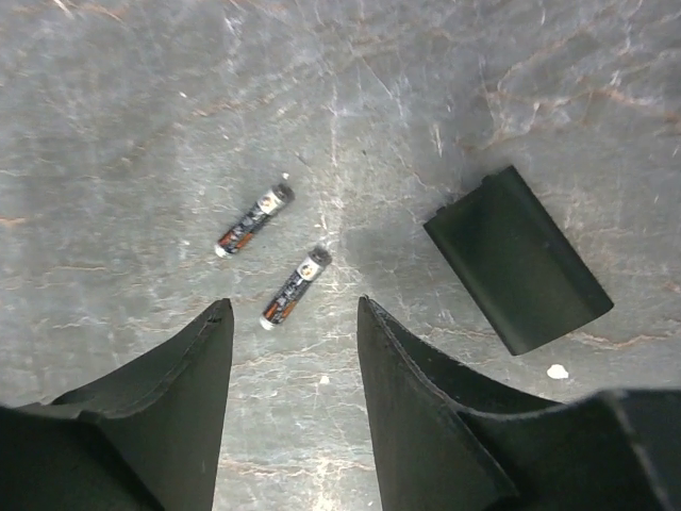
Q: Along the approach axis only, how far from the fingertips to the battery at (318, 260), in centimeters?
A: 4.5 centimeters.
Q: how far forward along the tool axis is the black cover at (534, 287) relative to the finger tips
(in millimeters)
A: 15 millimeters.
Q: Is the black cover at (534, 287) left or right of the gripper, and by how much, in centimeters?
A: Right by 8.7 centimeters.
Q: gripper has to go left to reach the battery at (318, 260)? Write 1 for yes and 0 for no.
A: 0
